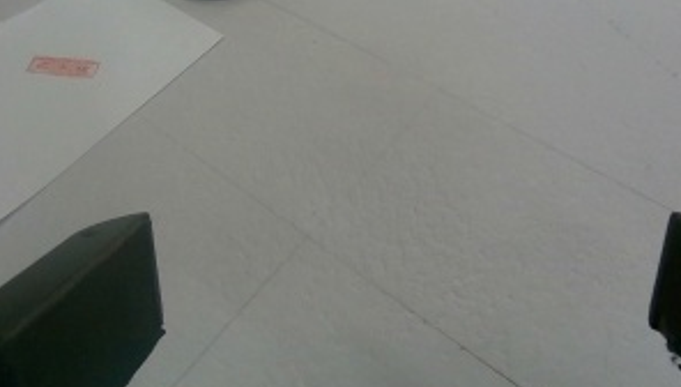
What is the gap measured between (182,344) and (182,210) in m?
0.054

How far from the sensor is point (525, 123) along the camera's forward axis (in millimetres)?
212

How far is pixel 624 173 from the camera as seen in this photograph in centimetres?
19.6

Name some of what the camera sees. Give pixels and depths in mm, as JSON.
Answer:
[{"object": "sheet", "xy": [19, 97], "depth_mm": 239}]

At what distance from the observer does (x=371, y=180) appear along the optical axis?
0.665 feet

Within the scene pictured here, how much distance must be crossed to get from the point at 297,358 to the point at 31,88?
0.184 meters

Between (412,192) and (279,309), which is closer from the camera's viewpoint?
(279,309)

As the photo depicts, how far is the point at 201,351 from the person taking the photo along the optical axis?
6.81 inches

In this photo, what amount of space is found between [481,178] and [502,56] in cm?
7.0

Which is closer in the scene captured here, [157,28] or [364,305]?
[364,305]

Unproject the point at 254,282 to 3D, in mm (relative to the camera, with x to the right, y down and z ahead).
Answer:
(-31, 32, 184)

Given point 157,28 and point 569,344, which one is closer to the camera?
point 569,344

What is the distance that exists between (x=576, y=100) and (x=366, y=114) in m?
0.092

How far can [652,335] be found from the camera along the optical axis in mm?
163

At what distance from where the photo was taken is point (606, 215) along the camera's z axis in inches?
7.36

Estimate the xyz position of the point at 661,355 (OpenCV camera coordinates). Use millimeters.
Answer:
(106, 53, 159)

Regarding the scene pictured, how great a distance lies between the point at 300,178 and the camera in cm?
20.6

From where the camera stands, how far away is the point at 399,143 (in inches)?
8.31
